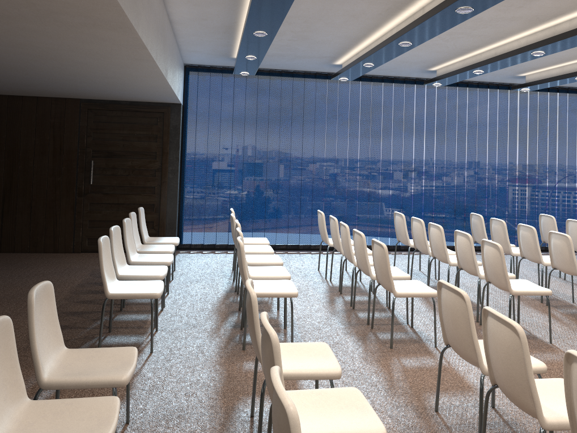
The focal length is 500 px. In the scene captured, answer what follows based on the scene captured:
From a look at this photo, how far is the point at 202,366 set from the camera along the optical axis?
406 centimetres

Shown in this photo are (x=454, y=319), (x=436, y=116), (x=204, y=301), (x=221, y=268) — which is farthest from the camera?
(x=436, y=116)

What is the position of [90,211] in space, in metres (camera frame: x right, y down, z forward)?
(-3.16, -0.09, 8.02)

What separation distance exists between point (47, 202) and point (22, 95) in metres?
1.72

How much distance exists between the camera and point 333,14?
4.96 metres

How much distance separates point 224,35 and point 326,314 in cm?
357

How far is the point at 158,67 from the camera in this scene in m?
4.65

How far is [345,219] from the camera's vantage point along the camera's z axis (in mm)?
8912

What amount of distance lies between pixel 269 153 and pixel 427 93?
3.10 m

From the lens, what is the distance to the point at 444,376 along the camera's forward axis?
4.04 m

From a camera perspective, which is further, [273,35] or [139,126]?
[139,126]

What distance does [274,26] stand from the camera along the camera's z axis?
4.67 metres

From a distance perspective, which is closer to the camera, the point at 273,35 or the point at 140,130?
the point at 273,35

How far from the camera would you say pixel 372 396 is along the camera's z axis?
3.68 meters

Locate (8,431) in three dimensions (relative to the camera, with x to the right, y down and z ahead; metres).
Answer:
(-1.16, 0.88, 2.22)

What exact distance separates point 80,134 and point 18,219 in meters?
1.61

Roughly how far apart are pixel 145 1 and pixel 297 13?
1908 mm

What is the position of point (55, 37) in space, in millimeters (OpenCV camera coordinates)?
(-1708, -1304, 3485)

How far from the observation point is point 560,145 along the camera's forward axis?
935 centimetres

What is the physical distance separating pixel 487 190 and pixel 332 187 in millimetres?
2911

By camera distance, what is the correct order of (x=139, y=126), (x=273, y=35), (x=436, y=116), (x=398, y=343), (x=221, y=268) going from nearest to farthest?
1. (x=398, y=343)
2. (x=273, y=35)
3. (x=221, y=268)
4. (x=139, y=126)
5. (x=436, y=116)

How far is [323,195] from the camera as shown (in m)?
8.81

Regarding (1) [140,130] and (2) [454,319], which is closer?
(2) [454,319]
